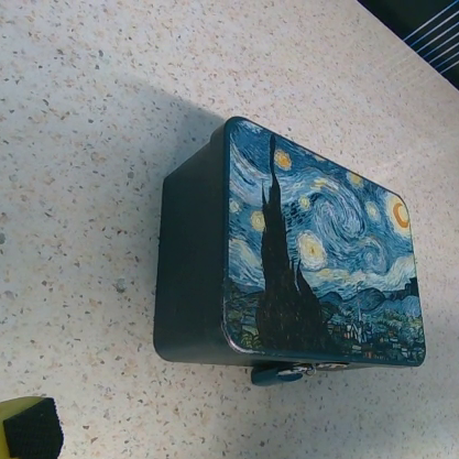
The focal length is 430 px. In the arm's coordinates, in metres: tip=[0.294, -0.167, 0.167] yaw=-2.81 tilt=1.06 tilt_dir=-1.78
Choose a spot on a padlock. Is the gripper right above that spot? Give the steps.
Padlock: at (288, 372)
Where the gripper would land: (48, 423)
Offset right in the image ~ 0.126 m
Offset up in the image ~ 0.032 m
Image right, in the arm's axes = (cos(yaw), sin(yaw)) = (cos(-2.81), sin(-2.81)) = (-0.946, -0.326)
Image up, in the arm's axes = (-sin(yaw), cos(yaw)) = (0.326, -0.946)
Move = offset right * image right + offset up * image up = 0.126 * (-0.946, -0.326) + 0.032 * (0.326, -0.946) = (-0.109, -0.071) m
Goal = tip + move = (0.294, -0.167) + (-0.109, -0.071) = (0.185, -0.238) m
Length of the move = sqrt((-0.109)**2 + (-0.071)**2) = 0.130 m
Lined up (within 0.02 m)? 0.130 >= 0.02, so no
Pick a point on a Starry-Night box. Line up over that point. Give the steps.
Starry-Night box: at (316, 253)
Where the gripper would land: (48, 423)
Offset right in the image ~ 0.107 m
Offset up in the image ~ 0.092 m
Image right, in the arm's axes = (cos(yaw), sin(yaw)) = (cos(-2.81), sin(-2.81)) = (-0.946, -0.326)
Image up, in the arm's axes = (-sin(yaw), cos(yaw)) = (0.326, -0.946)
Move = offset right * image right + offset up * image up = 0.107 * (-0.946, -0.326) + 0.092 * (0.326, -0.946) = (-0.071, -0.122) m
Goal = tip + move = (0.294, -0.167) + (-0.071, -0.122) = (0.223, -0.289) m
Length of the move = sqrt((-0.071)**2 + (-0.122)**2) = 0.141 m
Lined up before the move (within 0.02 m)? 0.141 >= 0.02, so no
